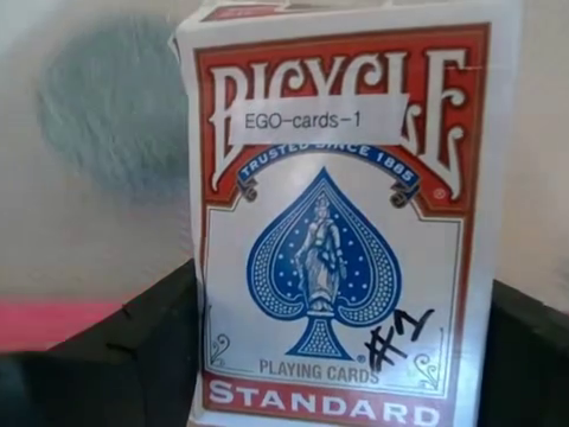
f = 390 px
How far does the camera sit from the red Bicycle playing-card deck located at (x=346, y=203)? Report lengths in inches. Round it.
Maybe 3 in.
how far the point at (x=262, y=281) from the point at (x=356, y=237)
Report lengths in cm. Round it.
Estimated: 2 cm.
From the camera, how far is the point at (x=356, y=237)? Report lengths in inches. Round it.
Around 3 in.
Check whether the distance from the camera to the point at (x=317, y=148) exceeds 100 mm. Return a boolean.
False
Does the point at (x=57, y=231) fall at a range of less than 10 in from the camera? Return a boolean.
True
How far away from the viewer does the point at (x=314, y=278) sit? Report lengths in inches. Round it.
It's roughly 3 in from the lens.
